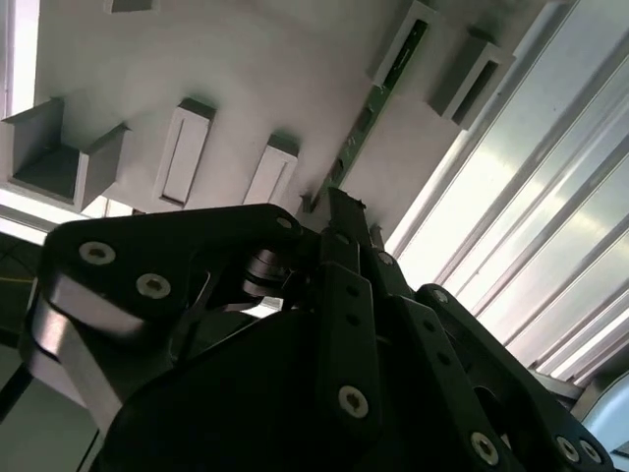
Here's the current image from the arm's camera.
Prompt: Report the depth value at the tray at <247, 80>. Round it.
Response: 19 centimeters

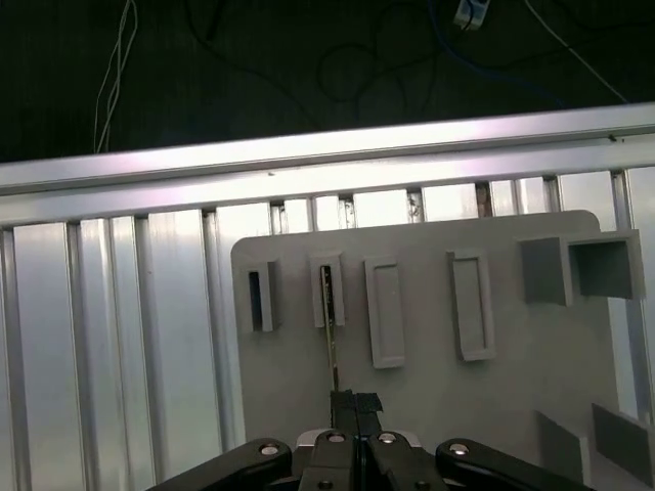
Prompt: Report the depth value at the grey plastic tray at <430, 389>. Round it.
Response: 22 centimeters

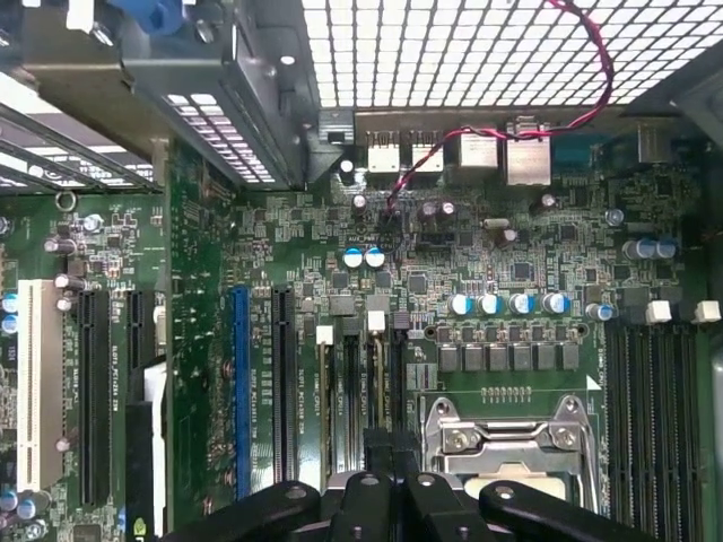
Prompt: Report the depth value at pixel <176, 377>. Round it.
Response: 13 centimeters

